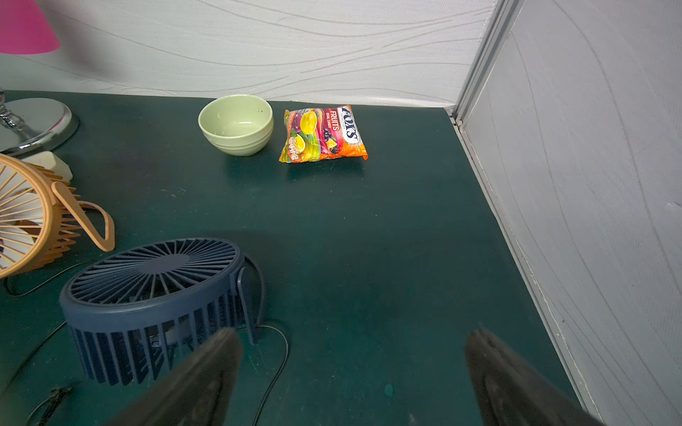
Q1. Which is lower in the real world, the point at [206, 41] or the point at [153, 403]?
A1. The point at [206, 41]

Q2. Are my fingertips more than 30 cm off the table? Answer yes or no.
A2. No

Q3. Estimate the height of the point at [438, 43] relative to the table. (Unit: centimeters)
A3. Approx. 12.5 cm

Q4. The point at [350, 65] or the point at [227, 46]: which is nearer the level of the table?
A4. The point at [350, 65]

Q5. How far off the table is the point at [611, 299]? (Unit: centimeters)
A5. Approx. 4.7 cm

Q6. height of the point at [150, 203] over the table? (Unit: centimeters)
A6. Approx. 0.0 cm

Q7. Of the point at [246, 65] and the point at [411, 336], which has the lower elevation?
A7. The point at [411, 336]

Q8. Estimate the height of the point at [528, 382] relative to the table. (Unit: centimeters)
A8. Approx. 24.8 cm

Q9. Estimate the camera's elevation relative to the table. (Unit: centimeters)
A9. Approx. 31.8 cm

